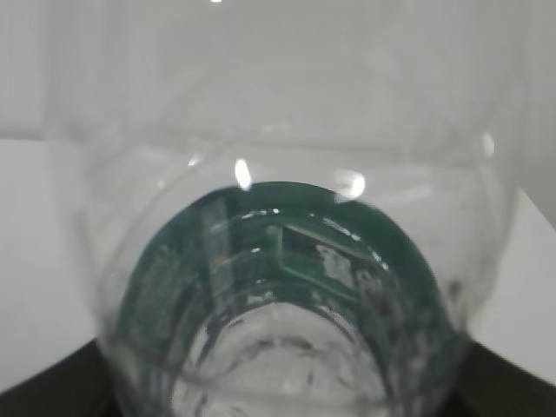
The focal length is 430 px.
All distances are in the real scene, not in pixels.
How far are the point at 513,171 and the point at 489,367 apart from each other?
0.540 meters

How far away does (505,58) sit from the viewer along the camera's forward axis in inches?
18.52

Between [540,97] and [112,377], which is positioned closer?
[112,377]

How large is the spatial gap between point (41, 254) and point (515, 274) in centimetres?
42.2

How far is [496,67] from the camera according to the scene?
474 millimetres

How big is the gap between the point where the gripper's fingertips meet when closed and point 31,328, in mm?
271

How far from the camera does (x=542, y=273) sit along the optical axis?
384 mm

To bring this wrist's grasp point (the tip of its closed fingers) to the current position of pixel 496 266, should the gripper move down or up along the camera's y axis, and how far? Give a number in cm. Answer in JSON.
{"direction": "down", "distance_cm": 4.1}

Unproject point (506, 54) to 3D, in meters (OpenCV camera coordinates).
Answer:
(0.246, -0.151, 0.468)

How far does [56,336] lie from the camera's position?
30.6cm

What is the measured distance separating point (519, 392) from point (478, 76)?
1.579 ft

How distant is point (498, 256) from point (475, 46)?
0.737 feet

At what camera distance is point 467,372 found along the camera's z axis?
7.0 centimetres

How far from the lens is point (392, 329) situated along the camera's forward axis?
95mm

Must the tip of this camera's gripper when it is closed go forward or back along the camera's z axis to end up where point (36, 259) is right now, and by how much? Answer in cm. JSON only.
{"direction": "forward", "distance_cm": 25.6}

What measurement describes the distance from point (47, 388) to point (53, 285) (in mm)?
325

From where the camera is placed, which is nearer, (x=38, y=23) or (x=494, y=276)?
(x=494, y=276)

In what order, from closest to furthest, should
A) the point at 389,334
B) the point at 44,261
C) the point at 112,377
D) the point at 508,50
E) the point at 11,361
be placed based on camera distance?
the point at 112,377
the point at 389,334
the point at 11,361
the point at 44,261
the point at 508,50

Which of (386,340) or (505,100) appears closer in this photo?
(386,340)

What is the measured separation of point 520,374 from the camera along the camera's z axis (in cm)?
7.0

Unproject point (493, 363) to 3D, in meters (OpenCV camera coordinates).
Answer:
(0.036, 0.029, 0.073)

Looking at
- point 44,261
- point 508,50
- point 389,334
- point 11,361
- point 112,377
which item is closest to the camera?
point 112,377

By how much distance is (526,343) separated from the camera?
1.031ft

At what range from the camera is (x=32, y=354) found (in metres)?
0.292

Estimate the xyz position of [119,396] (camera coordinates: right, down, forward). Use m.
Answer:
(-0.024, 0.031, 0.065)

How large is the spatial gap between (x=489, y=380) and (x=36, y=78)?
23.35 inches

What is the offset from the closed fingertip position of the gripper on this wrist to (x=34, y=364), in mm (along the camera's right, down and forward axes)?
(-162, 89, 164)
